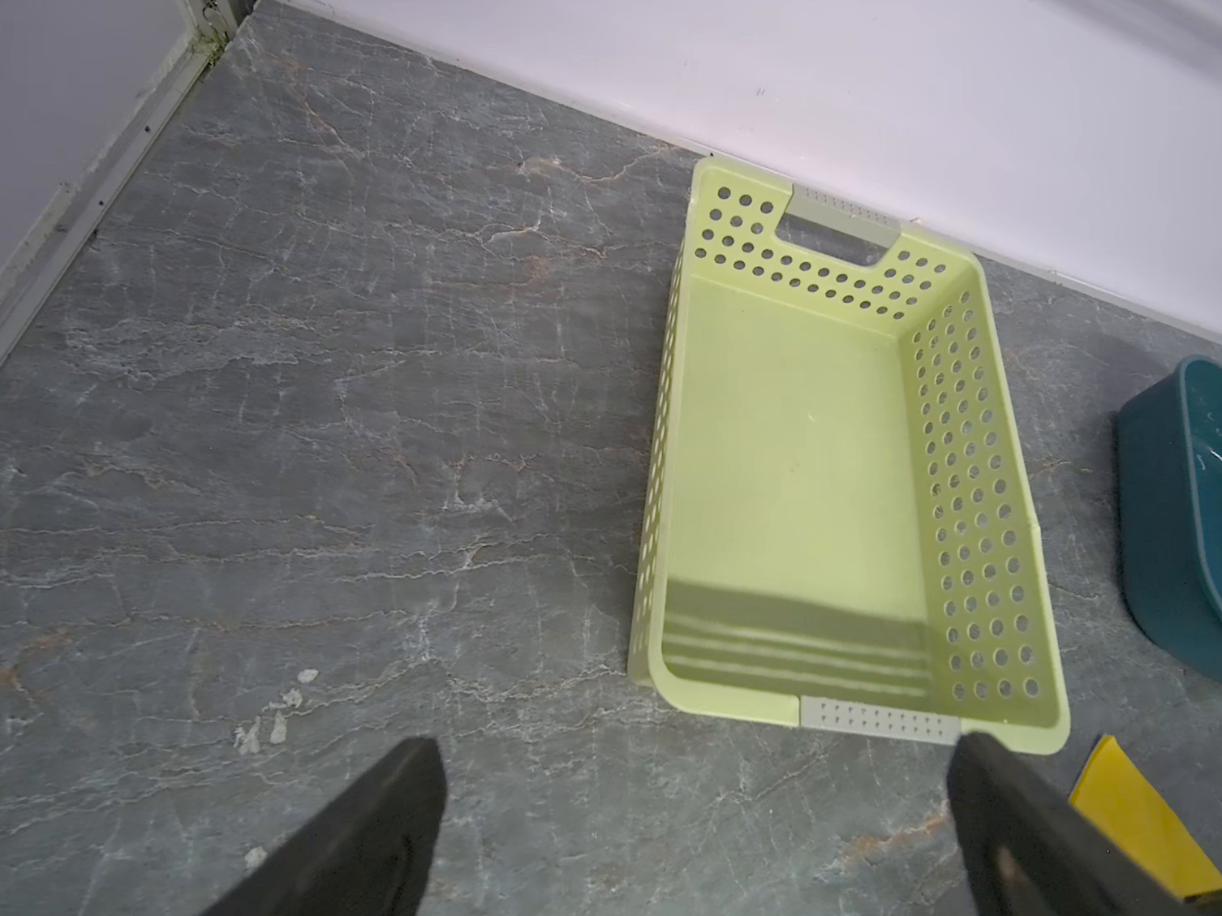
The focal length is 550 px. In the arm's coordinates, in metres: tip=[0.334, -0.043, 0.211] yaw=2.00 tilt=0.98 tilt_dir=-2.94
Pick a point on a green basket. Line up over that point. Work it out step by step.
Green basket: at (841, 599)
Going straight down, the gripper lands at: (551, 768)
Error right in the image ~ 0.168 m
Error up in the image ~ 0.085 m
Image right, in the arm's axes = (cos(yaw), sin(yaw)) = (cos(2.00), sin(2.00)) = (-0.416, 0.909)
Image up, in the arm's axes = (-sin(yaw), cos(yaw)) = (-0.909, -0.416)
Move = error right * image right + error up * image up = 0.168 * (-0.416, 0.909) + 0.085 * (-0.909, -0.416) = (-0.147, 0.117) m
Target = tip + move = (0.334, -0.043) + (-0.147, 0.117) = (0.187, 0.074) m
Distance to move = sqrt((-0.147)**2 + 0.117**2) = 0.188 m
Lined up already (within 0.02 m)? 0.188 >= 0.02, so no
